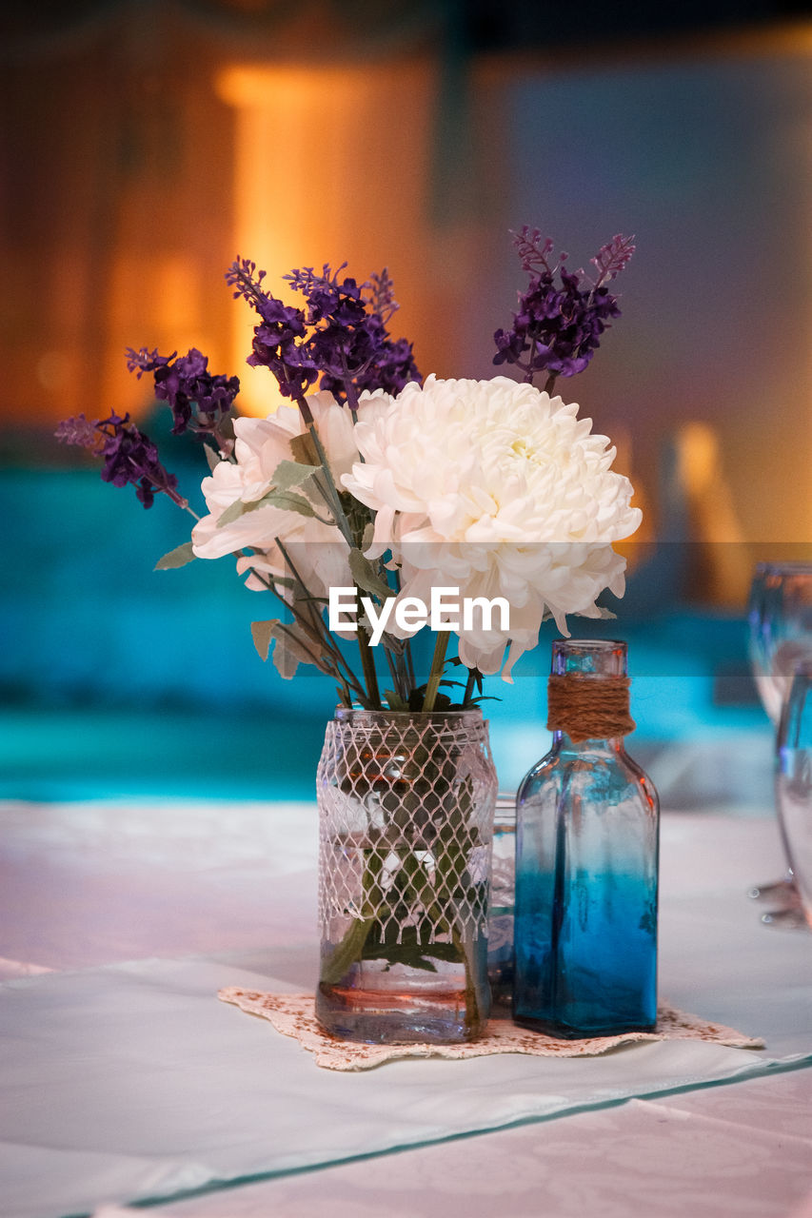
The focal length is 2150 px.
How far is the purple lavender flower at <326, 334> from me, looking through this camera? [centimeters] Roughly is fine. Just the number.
85
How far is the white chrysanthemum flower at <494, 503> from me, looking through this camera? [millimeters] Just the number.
816
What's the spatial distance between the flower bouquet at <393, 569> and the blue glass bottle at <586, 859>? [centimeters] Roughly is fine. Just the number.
14
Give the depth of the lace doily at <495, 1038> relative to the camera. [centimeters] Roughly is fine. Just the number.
87
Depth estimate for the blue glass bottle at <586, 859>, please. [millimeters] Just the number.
866
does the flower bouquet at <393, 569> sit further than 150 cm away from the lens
no
